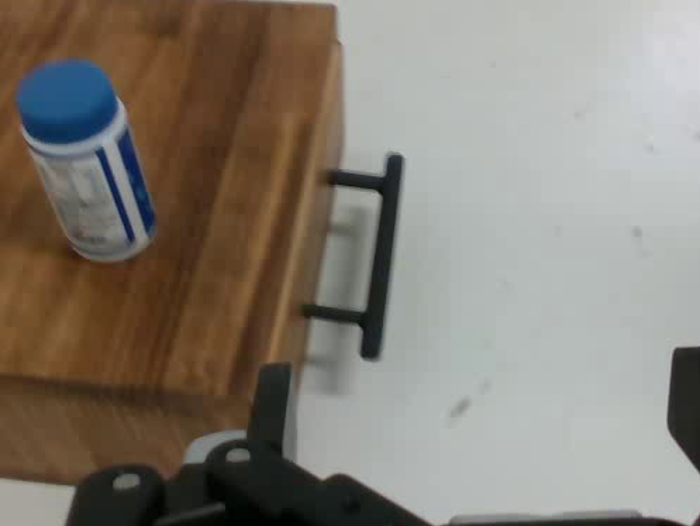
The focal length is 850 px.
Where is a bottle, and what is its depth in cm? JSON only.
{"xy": [89, 158], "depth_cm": 41.6}
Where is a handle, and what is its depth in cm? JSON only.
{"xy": [382, 258], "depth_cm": 58.4}
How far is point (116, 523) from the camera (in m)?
0.12
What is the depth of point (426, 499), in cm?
52.9
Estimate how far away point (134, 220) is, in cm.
46.6
